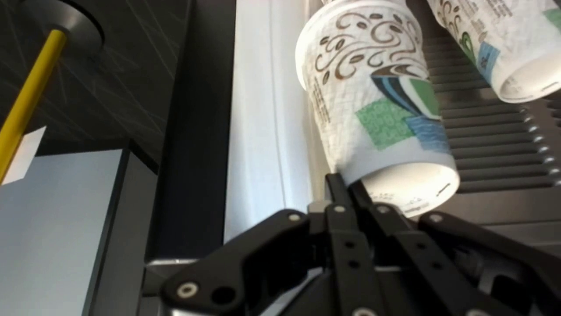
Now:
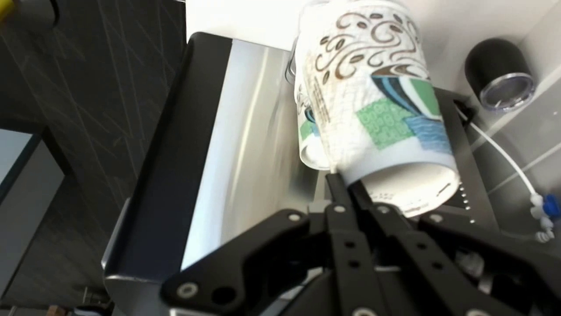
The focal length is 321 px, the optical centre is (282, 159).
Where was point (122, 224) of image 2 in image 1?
[154, 204]
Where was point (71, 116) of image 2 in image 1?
[146, 124]
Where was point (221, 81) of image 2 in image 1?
[234, 18]
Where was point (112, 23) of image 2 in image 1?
[149, 22]
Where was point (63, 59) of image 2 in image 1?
[121, 73]
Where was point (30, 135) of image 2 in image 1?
[121, 150]
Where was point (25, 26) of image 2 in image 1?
[81, 53]
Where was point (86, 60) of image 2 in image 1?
[139, 67]
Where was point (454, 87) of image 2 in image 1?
out of view
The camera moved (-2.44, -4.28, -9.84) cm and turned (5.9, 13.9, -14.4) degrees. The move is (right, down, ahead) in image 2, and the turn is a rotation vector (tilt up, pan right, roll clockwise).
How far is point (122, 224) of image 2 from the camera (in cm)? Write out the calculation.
In image 1: (154, 204)
Lens distortion: small
Without the rotation = (154, 204) rotated by (-5.9, -13.9, 14.4) degrees = (36, 197)
Shift in x = 36 − 122 = -86 px
Pixels from centre = 36 − 282 = -246 px
Depth = (focal length × move right − pixels from centre × move ahead) ÷ shift = (321 × (-2.44) − (-246) × (-9.84)) ÷ (-86) = (-783.24 − 2420.64) ÷ (-86) = -3203.88 ÷ (-86) = 37.3 cm
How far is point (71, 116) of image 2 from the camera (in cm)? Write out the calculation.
In image 1: (146, 124)
Lens distortion: small
Without the rotation = (146, 124) rotated by (-5.9, -13.9, 14.4) degrees = (56, 107)
Shift in x = 56 − 71 = -15 px
Pixels from centre = 56 − 282 = -226 px
Depth = (focal length × move right − pixels from centre × move ahead) ÷ shift = (321 × (-2.44) − (-226) × (-9.84)) ÷ (-15) = (-783.24 − 2223.84) ÷ (-15) = -3007.08 ÷ (-15) = 200.5 cm
